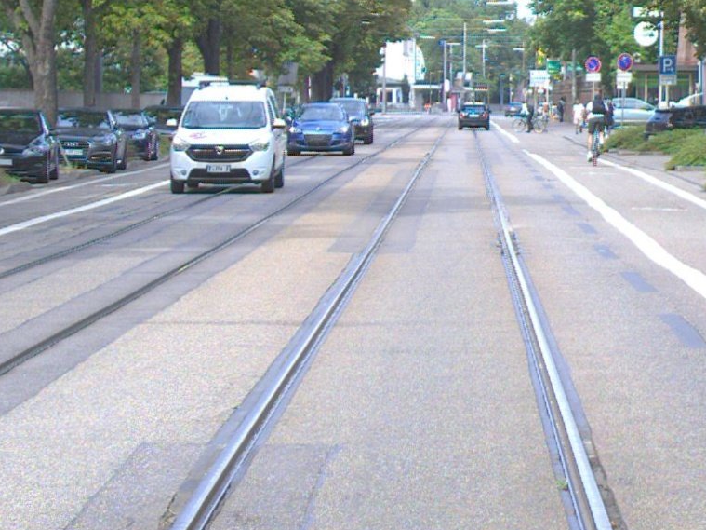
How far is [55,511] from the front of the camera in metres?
11.7

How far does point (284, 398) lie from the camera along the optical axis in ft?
53.5

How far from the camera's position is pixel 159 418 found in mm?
15114

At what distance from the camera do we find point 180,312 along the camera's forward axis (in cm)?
2278

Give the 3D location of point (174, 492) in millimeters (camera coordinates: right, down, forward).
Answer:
(-688, 865, 12331)

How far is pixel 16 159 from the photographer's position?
60.9 metres

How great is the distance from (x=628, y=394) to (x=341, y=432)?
2457mm

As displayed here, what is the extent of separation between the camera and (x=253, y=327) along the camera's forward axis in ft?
68.8

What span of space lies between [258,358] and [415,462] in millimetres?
5204

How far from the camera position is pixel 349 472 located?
43.0ft

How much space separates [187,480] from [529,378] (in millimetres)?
4967

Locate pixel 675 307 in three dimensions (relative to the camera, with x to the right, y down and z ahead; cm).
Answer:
(241, 32, 2375)

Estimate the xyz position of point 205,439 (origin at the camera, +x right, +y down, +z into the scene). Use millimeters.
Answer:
(-657, 766, 14245)

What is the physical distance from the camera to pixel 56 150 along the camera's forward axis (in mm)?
61326

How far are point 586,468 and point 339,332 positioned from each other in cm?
727

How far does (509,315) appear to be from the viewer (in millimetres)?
22711
